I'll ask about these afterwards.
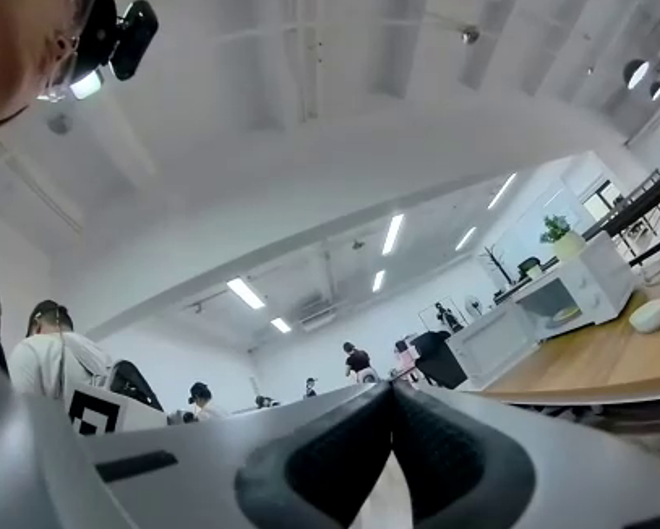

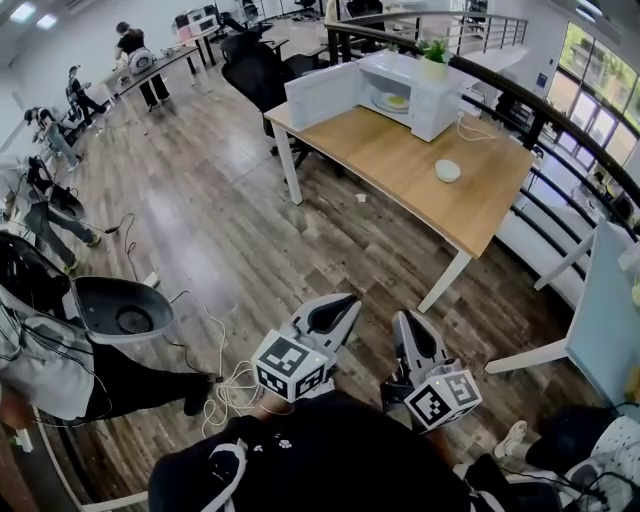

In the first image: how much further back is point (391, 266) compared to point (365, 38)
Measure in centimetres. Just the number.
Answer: 369
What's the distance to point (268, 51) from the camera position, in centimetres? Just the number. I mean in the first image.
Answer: 165
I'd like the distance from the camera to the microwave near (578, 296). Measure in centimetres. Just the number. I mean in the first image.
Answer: 53
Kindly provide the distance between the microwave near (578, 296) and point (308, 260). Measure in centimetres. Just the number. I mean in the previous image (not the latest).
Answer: 420
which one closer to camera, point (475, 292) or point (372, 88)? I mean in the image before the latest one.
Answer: point (372, 88)
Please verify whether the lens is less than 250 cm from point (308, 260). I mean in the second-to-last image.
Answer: no
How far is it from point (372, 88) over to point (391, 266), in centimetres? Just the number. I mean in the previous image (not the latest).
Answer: 393
